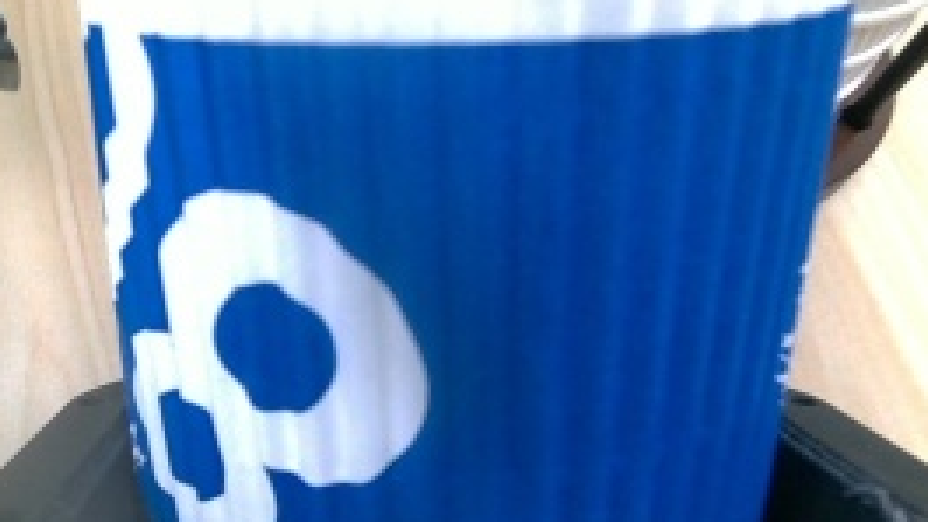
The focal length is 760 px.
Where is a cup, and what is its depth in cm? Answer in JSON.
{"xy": [464, 159], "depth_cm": 4.5}
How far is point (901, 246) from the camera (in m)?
0.210
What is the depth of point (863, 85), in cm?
20.3
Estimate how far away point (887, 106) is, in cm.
21.0
